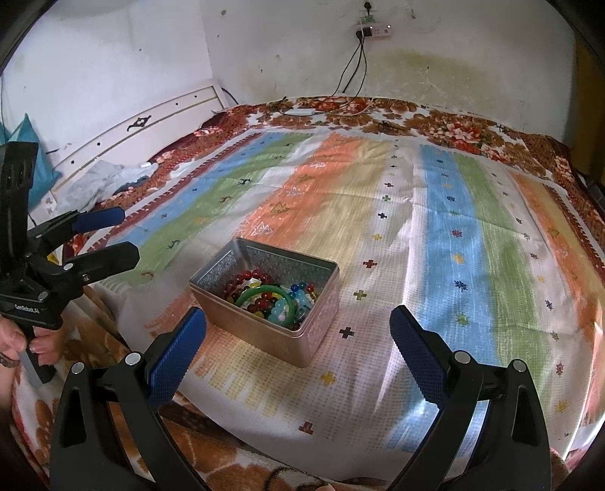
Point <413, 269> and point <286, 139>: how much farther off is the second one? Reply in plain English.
by 47.1 centimetres
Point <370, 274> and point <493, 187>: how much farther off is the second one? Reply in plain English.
by 14.6 centimetres
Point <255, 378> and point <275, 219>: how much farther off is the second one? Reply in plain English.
by 21.5 centimetres
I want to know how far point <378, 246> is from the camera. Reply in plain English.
Estimated at 34.6 centimetres.
